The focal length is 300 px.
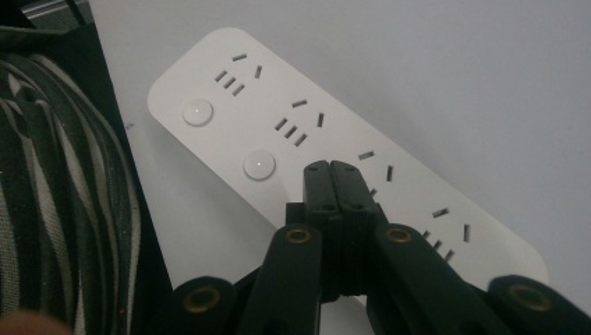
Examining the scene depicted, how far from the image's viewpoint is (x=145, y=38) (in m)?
0.206

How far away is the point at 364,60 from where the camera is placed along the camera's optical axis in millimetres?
197

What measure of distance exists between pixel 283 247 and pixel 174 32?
196 millimetres

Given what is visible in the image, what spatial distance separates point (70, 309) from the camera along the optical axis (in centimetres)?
18.8

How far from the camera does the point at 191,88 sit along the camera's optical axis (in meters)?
0.158

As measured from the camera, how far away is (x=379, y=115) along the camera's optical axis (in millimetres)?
186

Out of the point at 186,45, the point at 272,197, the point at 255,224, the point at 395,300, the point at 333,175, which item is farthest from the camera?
the point at 186,45

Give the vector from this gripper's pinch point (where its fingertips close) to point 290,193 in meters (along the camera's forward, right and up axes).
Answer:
(0.029, -0.011, -0.006)

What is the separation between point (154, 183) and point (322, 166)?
0.120m

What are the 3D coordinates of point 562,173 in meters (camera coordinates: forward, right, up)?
(0.173, 0.154, -0.004)

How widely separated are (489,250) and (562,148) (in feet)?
0.324

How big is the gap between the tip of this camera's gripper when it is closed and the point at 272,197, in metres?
0.035

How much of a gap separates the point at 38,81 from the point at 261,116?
0.733ft

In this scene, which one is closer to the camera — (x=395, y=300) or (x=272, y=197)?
(x=395, y=300)

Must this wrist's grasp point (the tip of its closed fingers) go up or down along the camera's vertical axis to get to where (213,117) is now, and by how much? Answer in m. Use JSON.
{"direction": "up", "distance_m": 0.031}

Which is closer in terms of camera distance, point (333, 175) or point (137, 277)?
point (333, 175)

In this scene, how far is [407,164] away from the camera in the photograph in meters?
0.143

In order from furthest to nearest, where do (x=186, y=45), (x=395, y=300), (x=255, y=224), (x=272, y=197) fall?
(x=186, y=45), (x=255, y=224), (x=272, y=197), (x=395, y=300)

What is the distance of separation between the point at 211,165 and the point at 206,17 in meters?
0.124

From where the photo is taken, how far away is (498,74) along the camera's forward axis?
19.3cm

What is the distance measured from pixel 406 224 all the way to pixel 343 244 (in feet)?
0.234

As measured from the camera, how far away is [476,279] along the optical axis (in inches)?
5.04

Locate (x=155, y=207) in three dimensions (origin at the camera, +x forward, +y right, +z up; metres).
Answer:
(0.172, -0.080, -0.023)

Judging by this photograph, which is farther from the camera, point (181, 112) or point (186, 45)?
point (186, 45)

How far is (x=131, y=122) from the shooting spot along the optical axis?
7.38 inches

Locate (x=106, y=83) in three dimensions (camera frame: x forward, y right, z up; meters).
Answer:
(0.294, -0.184, 0.082)

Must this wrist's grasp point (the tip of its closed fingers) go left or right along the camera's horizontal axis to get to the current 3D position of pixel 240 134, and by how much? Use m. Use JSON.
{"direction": "left", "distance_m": 0.036}
